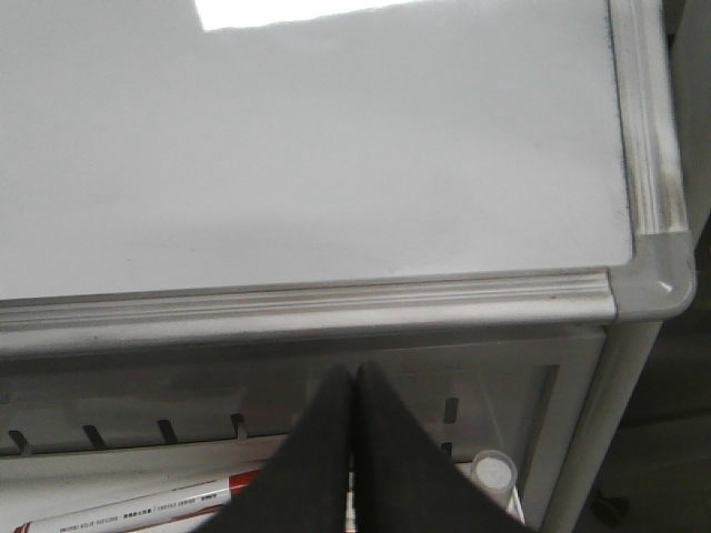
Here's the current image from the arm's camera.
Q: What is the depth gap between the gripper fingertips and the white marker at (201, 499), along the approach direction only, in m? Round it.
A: 0.14
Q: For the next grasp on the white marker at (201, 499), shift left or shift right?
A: left
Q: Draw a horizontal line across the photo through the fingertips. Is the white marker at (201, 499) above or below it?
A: below
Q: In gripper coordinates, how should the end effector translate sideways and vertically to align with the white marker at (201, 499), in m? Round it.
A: left 0.09, down 0.16
